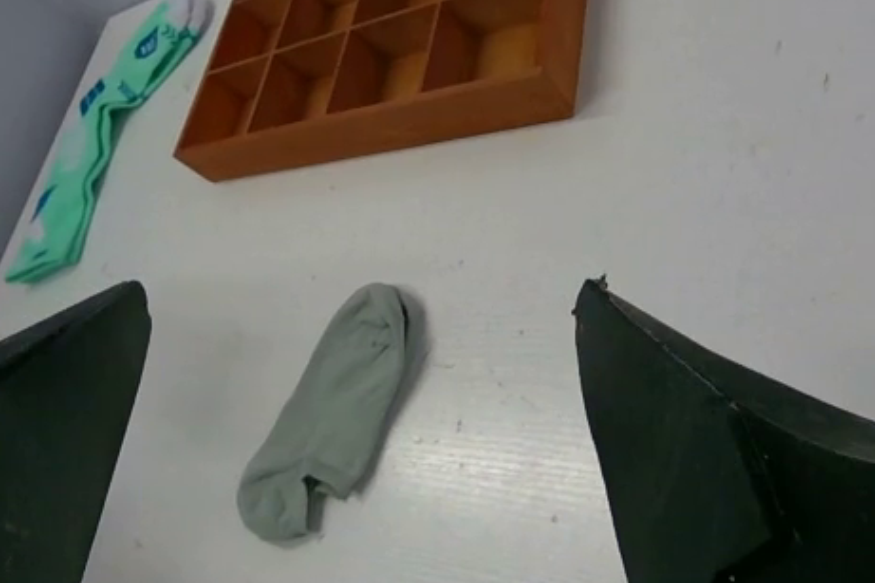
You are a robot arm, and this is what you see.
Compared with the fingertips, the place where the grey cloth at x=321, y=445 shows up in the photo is lower.
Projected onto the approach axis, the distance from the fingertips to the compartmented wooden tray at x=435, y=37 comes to 34 cm.
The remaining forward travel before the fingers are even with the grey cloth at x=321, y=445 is 10 cm.
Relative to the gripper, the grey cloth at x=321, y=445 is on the left.
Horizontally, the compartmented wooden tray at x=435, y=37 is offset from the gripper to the right.
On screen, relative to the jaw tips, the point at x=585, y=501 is lower.
